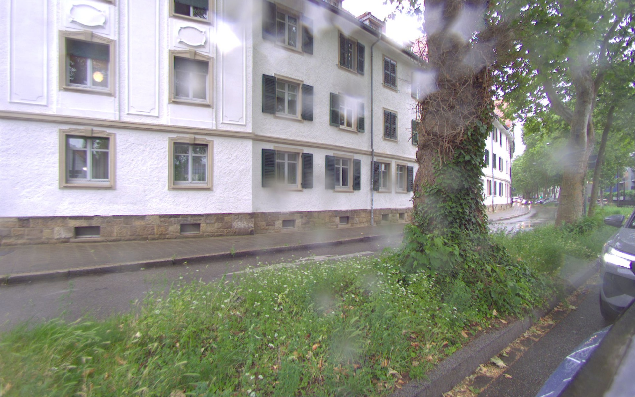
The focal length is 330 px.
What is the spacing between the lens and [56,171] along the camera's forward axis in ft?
33.8

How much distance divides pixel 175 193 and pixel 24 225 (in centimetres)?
430

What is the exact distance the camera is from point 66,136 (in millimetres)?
10483

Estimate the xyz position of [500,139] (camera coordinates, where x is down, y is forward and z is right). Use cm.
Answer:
(-622, 3834, 2184)

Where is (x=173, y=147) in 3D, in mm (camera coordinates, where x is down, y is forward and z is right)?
(-1633, 11814, -5031)

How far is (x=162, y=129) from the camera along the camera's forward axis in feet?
37.6

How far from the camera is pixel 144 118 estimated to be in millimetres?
11296

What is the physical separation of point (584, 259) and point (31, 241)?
558 inches

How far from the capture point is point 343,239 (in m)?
12.0

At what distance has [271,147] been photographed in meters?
13.6

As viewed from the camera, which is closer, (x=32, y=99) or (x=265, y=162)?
(x=32, y=99)

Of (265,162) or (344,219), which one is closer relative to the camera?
(265,162)

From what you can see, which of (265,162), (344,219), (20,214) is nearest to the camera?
(20,214)

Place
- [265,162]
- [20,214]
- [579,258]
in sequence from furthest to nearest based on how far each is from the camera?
[265,162]
[20,214]
[579,258]

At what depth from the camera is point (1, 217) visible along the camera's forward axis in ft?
31.8

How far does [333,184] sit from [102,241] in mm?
9529

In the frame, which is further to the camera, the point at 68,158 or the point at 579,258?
the point at 68,158

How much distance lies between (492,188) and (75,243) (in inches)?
1392

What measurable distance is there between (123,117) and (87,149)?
1517mm

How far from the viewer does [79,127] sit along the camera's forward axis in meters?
10.5

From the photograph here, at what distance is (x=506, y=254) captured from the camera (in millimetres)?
6715

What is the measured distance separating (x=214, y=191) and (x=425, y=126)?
9125mm

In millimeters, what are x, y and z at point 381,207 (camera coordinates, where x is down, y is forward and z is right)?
(705, 18187, 3763)
